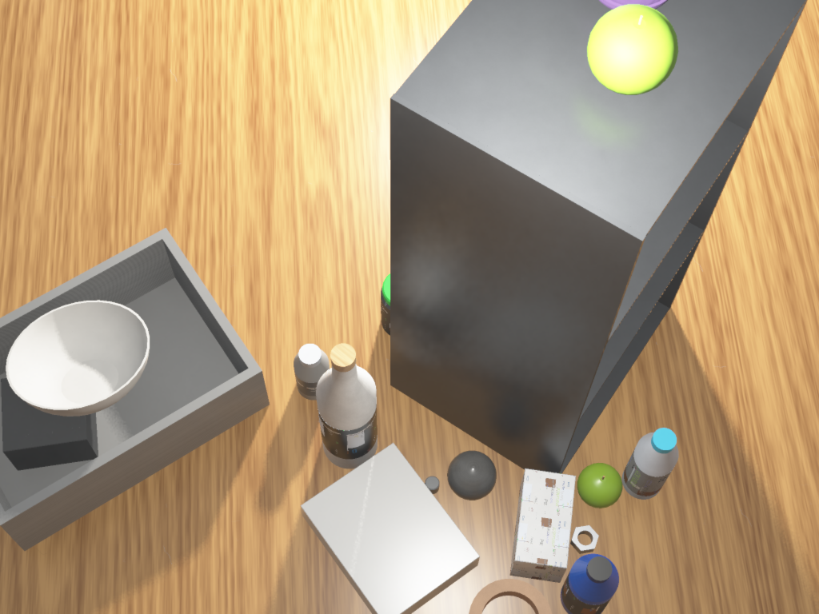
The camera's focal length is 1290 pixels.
### What depth would a depth sensor at the camera report for the nut seen at <588, 532> in feet?
5.7 feet

### How much distance lies between the bowl seen at <78, 358> and the surface at <14, 556>, point to point in feet?
0.9 feet

### Which of the surface at <413, 63> and the bottle seen at <589, 585> is at the front, depth-wise?
the bottle seen at <589, 585>

